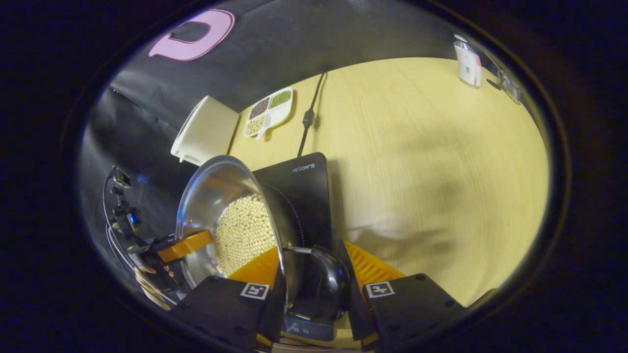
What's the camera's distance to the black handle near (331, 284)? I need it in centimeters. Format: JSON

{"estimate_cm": 8.4}

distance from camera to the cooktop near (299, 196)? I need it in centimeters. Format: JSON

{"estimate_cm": 19.0}

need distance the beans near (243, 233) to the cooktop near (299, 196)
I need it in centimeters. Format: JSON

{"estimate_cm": 12.1}

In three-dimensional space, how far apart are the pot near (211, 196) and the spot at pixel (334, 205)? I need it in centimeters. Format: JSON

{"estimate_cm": 22.1}

